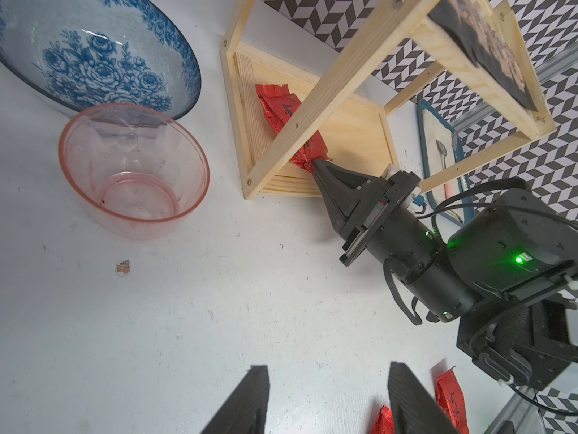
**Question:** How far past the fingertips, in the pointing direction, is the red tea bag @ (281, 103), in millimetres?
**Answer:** 257 millimetres forward.

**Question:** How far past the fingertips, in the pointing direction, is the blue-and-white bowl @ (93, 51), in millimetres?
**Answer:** 181 millimetres forward.

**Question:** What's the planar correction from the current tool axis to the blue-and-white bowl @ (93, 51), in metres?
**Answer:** Move the gripper 0.185 metres to the left and 0.122 metres up.

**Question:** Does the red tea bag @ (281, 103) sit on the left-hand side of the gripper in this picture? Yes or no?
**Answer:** yes

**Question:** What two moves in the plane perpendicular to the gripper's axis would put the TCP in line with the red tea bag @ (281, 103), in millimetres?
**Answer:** In the gripper frame, pointing the fingers straight at the red tea bag @ (281, 103) calls for a shift of 42 millimetres to the left and 86 millimetres up.

